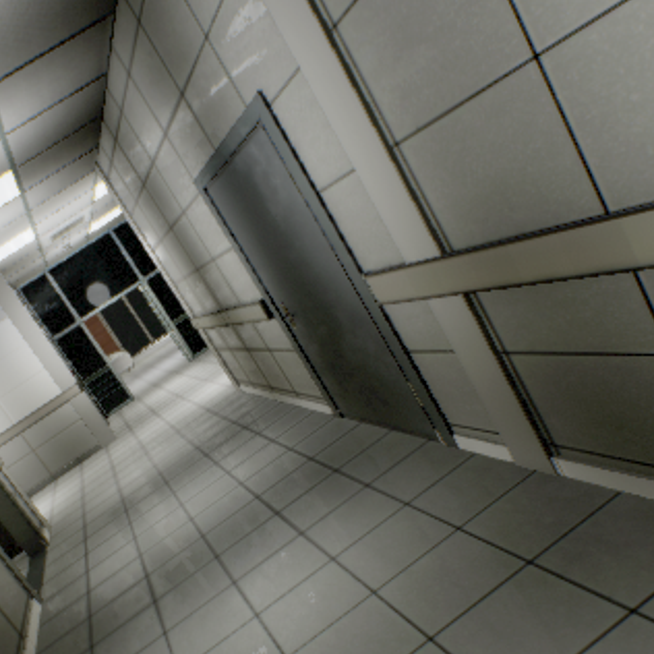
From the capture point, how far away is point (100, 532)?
241 inches

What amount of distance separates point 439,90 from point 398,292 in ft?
3.65

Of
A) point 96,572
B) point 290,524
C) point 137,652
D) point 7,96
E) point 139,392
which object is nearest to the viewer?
point 137,652

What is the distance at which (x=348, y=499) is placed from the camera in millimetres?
3981

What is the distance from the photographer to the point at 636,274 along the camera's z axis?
2.19 m

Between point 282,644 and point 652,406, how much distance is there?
1813 millimetres

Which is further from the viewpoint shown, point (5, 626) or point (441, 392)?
point (5, 626)

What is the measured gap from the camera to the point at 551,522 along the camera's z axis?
2826 millimetres

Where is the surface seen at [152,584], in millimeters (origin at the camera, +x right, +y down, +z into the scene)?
(-1217, 1804, 4290)

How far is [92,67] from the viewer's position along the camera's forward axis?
515 centimetres

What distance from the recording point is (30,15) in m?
3.82

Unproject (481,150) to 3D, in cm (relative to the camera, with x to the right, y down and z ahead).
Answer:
(49, -56, 245)

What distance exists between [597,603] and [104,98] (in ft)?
18.4

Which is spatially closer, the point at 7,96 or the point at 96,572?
the point at 7,96

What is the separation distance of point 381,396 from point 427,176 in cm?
198

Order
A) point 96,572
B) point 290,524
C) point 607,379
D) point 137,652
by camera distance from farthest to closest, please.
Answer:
point 96,572 > point 290,524 > point 137,652 > point 607,379

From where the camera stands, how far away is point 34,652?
4.19 m

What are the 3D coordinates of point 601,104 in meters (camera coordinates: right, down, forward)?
(0.69, -0.55, 1.98)

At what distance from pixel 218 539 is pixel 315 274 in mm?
1930

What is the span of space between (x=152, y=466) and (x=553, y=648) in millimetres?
6033

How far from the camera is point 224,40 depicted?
356 centimetres

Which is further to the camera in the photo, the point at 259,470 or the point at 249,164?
the point at 259,470

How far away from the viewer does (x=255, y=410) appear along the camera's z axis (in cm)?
725
